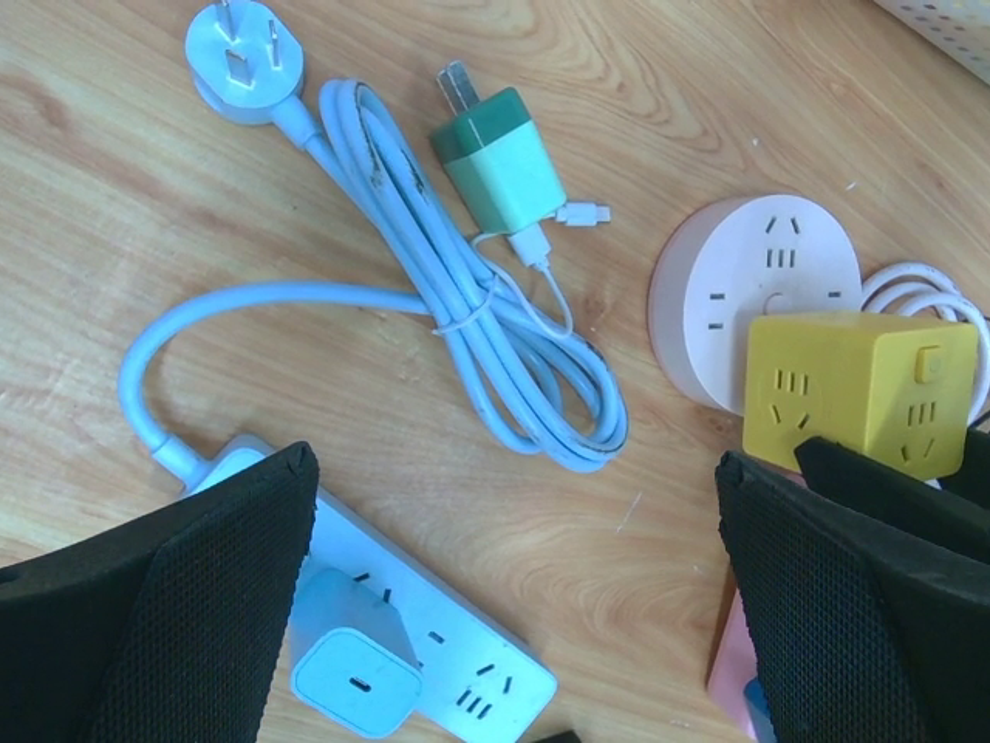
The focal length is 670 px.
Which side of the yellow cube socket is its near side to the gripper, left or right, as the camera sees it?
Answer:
left
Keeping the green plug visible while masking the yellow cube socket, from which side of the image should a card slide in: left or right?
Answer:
right
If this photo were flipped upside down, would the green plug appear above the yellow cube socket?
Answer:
no
